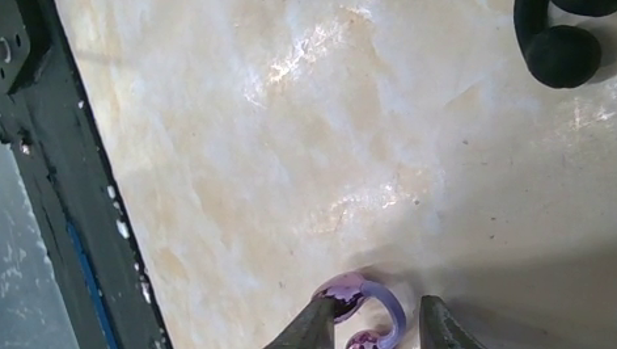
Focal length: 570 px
Input: Say the depth of the surface at (470, 236).
A) 132 mm B) 76 mm C) 44 mm
Output: A
Input: What depth would a depth sensor at the camera report for the surface at (16, 129)?
A) 82 mm B) 764 mm C) 173 mm D) 363 mm
Output: D
Input: At what distance from the camera does the surface at (408, 8) appear?
A) 211 mm B) 136 mm
Output: B
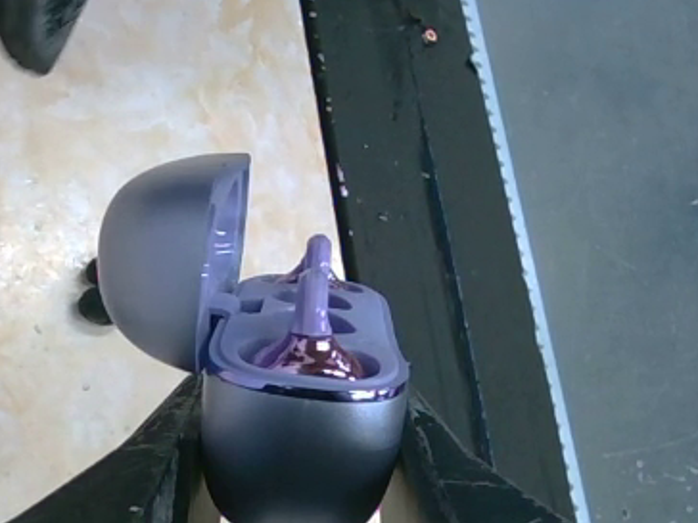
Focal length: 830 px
Input: Say the depth of the surface at (338, 435).
A) 62 mm B) 100 mm C) 162 mm
Output: B
Input: What depth would a depth sensor at the camera report for the surface at (616, 366)?
A) 500 mm B) 2146 mm C) 4449 mm D) 1036 mm
Output: A
Input: At what distance from the camera does the surface at (558, 108) appear?
A) 1053 mm B) 547 mm
Output: B
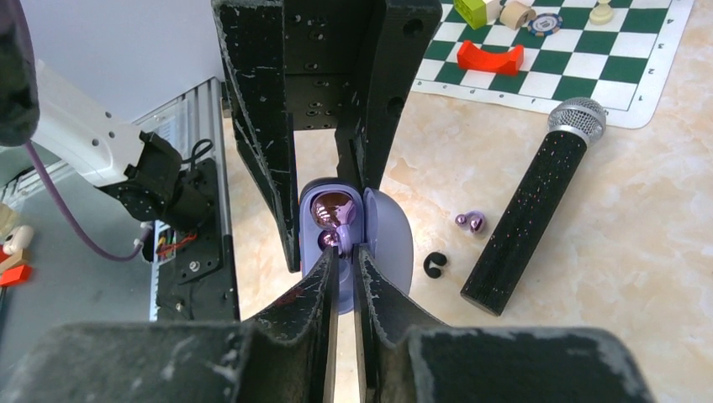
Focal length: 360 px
Input: Say the depth of the surface at (483, 311).
A) 1821 mm B) 592 mm C) 338 mm D) 1039 mm
Output: C
Input: What depth would a depth sensor at the camera report for the surface at (308, 68)?
A) 940 mm B) 283 mm C) 516 mm D) 156 mm
Output: D
Input: At what distance from the camera does the surface at (186, 43) appear?
A) 108 mm B) 195 mm C) 633 mm D) 351 mm
Output: C
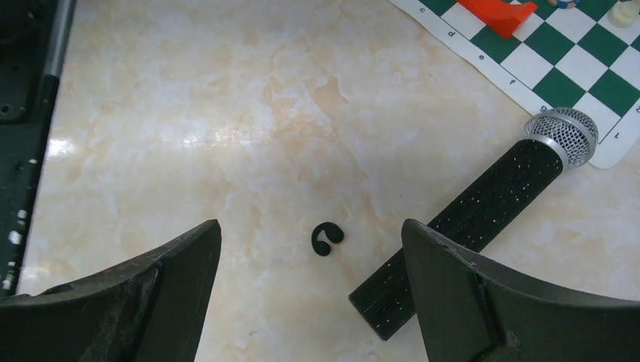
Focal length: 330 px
Input: Say the depth of the surface at (244, 264).
A) 253 mm B) 480 mm
Output: A
Input: What depth would a depth sensor at the camera report for the surface at (610, 176)?
A) 194 mm B) 93 mm C) 134 mm D) 280 mm
Output: D
Input: At what distance from the camera does the surface at (203, 213) appear?
A) 458 mm B) 794 mm C) 264 mm
Output: C
